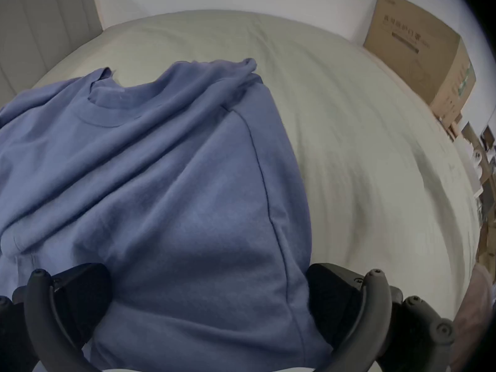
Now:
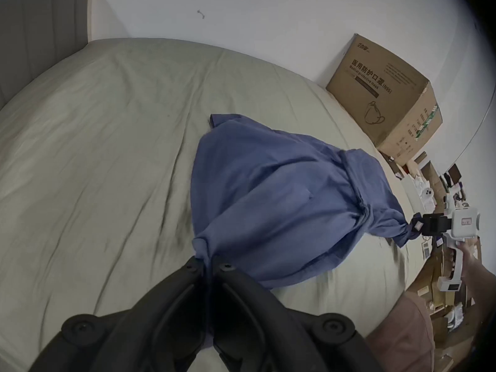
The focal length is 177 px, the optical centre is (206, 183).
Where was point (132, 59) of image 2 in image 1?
[167, 25]
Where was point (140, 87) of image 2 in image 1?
[197, 40]
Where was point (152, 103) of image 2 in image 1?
[226, 50]
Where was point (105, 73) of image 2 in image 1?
[142, 38]
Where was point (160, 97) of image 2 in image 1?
[232, 46]
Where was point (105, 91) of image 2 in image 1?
[152, 49]
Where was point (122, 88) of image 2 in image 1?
[173, 43]
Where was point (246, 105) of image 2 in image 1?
[325, 56]
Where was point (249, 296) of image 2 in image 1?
on the gripper
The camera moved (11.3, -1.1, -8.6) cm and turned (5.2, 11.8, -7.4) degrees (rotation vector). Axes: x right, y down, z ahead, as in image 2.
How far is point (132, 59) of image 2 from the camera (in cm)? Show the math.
In image 1: (167, 25)
Lens distortion: too large to triangulate
Estimated depth ≈ 44.9 cm
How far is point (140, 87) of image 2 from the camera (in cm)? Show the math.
In image 1: (197, 40)
Lens distortion: too large to triangulate
Estimated depth ≈ 34.5 cm
